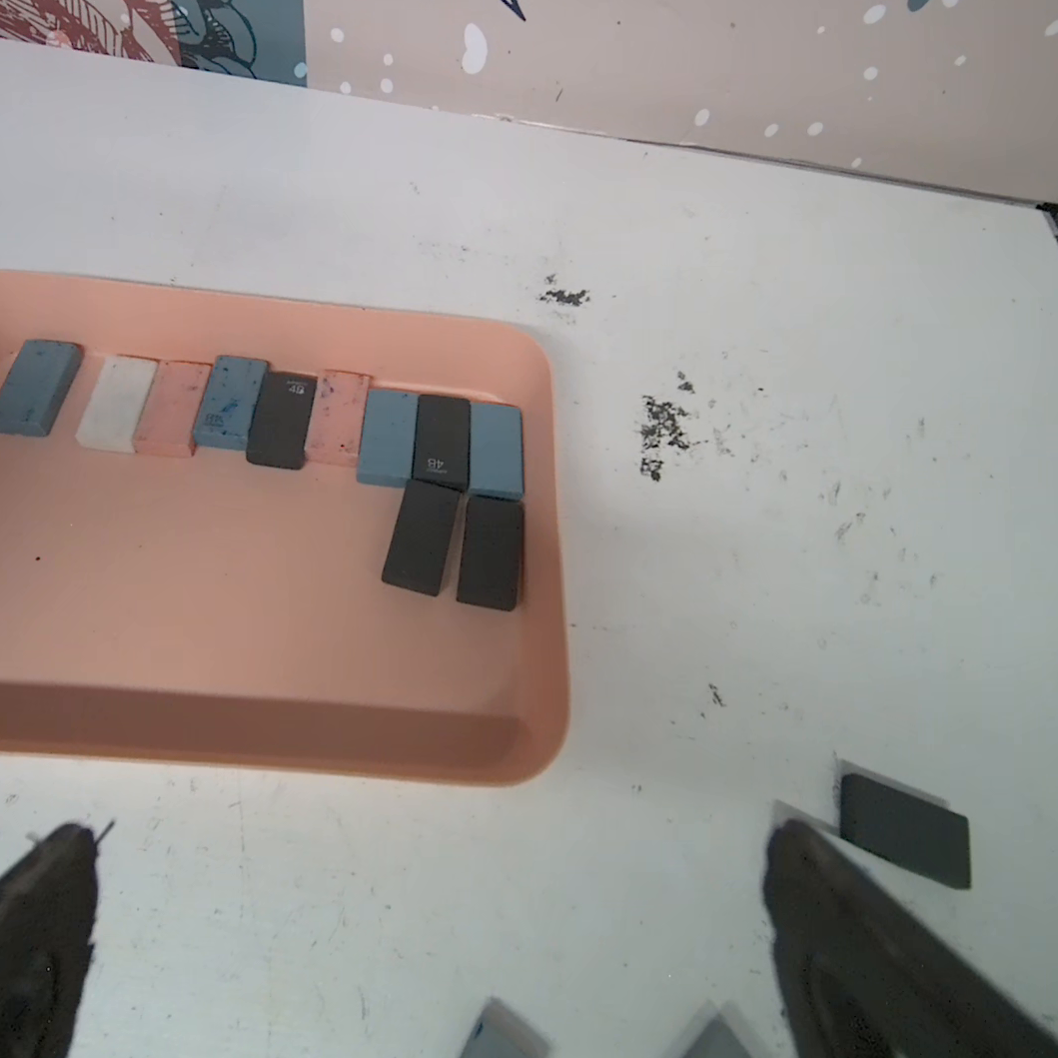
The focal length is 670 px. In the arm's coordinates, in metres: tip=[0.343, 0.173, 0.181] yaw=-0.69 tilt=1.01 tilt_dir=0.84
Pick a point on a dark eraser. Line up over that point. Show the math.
Dark eraser: pixel (894, 823)
Going straight down, the gripper lands at: (403, 892)
Offset right in the picture ≈ 0.188 m
Offset up in the picture ≈ 0.023 m
Picture right, in the arm's axes = (cos(yaw), sin(yaw)) = (cos(-0.69), sin(-0.69)) = (0.771, -0.637)
Picture up, in the arm's axes = (-sin(yaw), cos(yaw)) = (0.637, 0.771)
Move = offset right * picture right + offset up * picture up = 0.188 * (0.771, -0.637) + 0.023 * (0.637, 0.771) = (0.160, -0.102) m
Target = tip + move = (0.343, 0.173) + (0.160, -0.102) = (0.503, 0.071) m
Distance to move = sqrt(0.160^2 + (-0.102)^2) = 0.190 m
Lined up to begin with (within 0.02 m)? 0.190 >= 0.02, so no
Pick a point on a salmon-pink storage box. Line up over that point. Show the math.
Salmon-pink storage box: pixel (35, 594)
Going straight down, the gripper lands at: (403, 892)
Offset right in the picture ≈ -0.153 m
Offset up in the picture ≈ 0.096 m
Picture right, in the arm's axes = (cos(yaw), sin(yaw)) = (cos(-0.69), sin(-0.69)) = (0.771, -0.637)
Picture up, in the arm's axes = (-sin(yaw), cos(yaw)) = (0.637, 0.771)
Move = offset right * picture right + offset up * picture up = -0.153 * (0.771, -0.637) + 0.096 * (0.637, 0.771) = (-0.057, 0.171) m
Target = tip + move = (0.343, 0.173) + (-0.057, 0.171) = (0.286, 0.344) m
Distance to move = sqrt((-0.057)^2 + 0.171^2) = 0.180 m
Lined up to begin with (within 0.02 m)? 0.180 >= 0.02, so no
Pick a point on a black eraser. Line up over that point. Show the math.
Black eraser: pixel (495, 520)
Going straight down, the gripper lands at: (403, 892)
Offset right in the picture ≈ 0.035 m
Offset up in the picture ≈ 0.133 m
Picture right, in the arm's axes = (cos(yaw), sin(yaw)) = (cos(-0.69), sin(-0.69)) = (0.771, -0.637)
Picture up, in the arm's axes = (-sin(yaw), cos(yaw)) = (0.637, 0.771)
Move = offset right * picture right + offset up * picture up = 0.035 * (0.771, -0.637) + 0.133 * (0.637, 0.771) = (0.112, 0.080) m
Target = tip + move = (0.343, 0.173) + (0.112, 0.080) = (0.455, 0.253) m
Distance to move = sqrt(0.112^2 + 0.080^2) = 0.138 m
Lined up to begin with (within 0.02 m)? 0.138 >= 0.02, so no
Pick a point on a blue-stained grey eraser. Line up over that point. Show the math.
Blue-stained grey eraser: pixel (42, 374)
Going straight down, the gripper lands at: (403, 892)
Offset right in the picture ≈ -0.172 m
Offset up in the picture ≈ 0.190 m
Picture right, in the arm's axes = (cos(yaw), sin(yaw)) = (cos(-0.69), sin(-0.69)) = (0.771, -0.637)
Picture up, in the arm's axes = (-sin(yaw), cos(yaw)) = (0.637, 0.771)
Move = offset right * picture right + offset up * picture up = -0.172 * (0.771, -0.637) + 0.190 * (0.637, 0.771) = (-0.012, 0.256) m
Target = tip + move = (0.343, 0.173) + (-0.012, 0.256) = (0.331, 0.429) m
Distance to move = sqrt((-0.012)^2 + 0.256^2) = 0.256 m
Lined up to begin with (within 0.02 m)? 0.256 >= 0.02, so no
